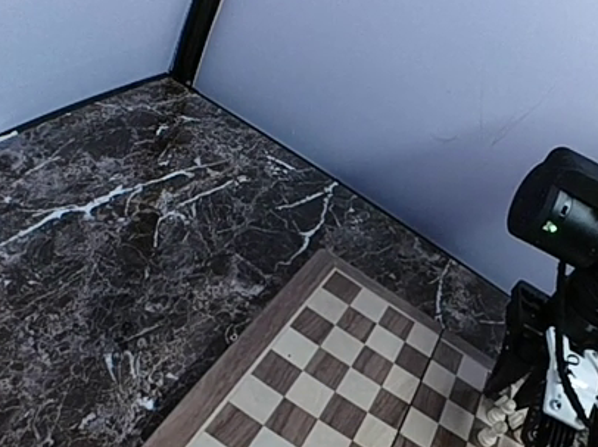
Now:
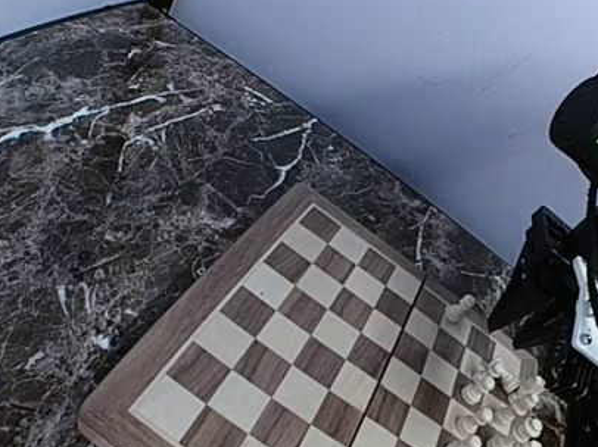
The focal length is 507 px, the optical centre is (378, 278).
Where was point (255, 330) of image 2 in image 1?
[284, 389]
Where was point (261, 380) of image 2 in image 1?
[290, 433]
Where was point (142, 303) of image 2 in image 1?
[181, 368]
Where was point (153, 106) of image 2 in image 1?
[183, 181]
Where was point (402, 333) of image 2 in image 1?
[421, 384]
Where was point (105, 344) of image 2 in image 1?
[150, 406]
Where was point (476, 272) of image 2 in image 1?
[495, 320]
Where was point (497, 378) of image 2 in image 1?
[511, 421]
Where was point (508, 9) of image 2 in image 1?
[510, 64]
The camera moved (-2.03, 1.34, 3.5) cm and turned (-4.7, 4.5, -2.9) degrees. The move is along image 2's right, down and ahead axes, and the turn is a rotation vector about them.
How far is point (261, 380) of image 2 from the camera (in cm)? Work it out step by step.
In image 1: (290, 433)
Lens distortion: too large to triangulate
Depth by eye: about 30.6 cm
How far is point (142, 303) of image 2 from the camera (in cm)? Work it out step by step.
In image 1: (181, 368)
Lens distortion: too large to triangulate
Depth by eye: about 31.8 cm
